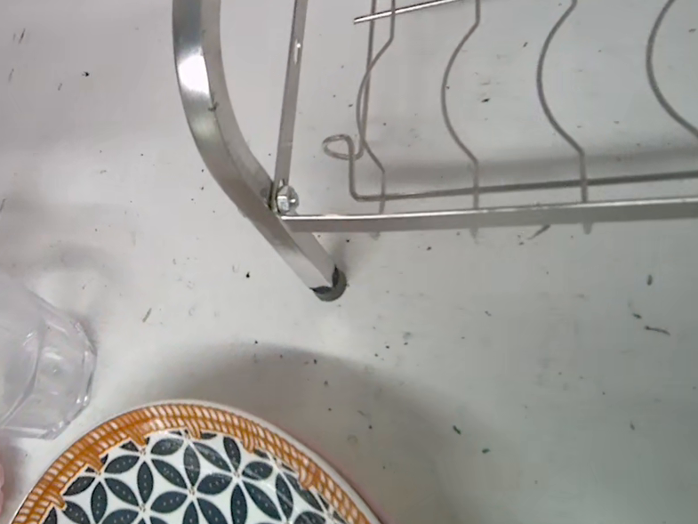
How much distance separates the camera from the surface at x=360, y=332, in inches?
11.3 in

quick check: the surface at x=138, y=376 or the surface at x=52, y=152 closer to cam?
The surface at x=138, y=376

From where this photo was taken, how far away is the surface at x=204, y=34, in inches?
7.3 in

